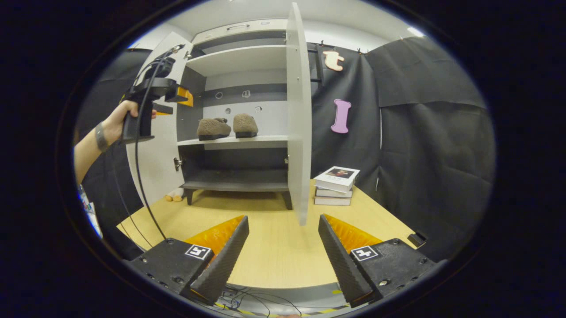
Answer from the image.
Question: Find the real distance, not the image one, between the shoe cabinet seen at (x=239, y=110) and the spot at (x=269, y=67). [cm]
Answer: It's about 33.1 centimeters.

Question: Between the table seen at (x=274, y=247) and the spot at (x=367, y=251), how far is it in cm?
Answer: 34.6 centimeters or so.

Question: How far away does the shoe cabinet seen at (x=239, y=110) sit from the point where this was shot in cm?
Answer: The shoe cabinet seen at (x=239, y=110) sits about 70.3 centimeters away.

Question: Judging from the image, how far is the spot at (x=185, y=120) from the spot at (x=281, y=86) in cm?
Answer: Estimated: 53.7 centimeters.

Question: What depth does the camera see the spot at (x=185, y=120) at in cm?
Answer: 52.4 centimeters.

